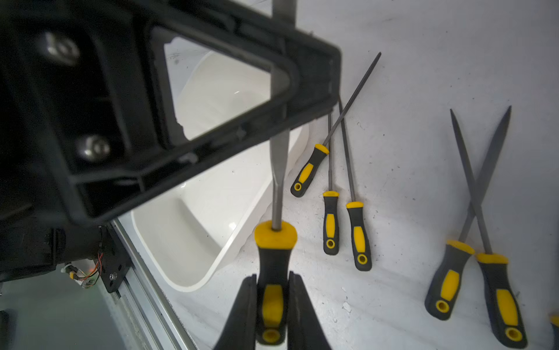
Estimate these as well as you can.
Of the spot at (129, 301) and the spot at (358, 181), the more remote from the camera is the spot at (129, 301).
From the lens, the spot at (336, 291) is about 0.206 metres away.
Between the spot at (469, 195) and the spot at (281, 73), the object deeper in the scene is the spot at (469, 195).
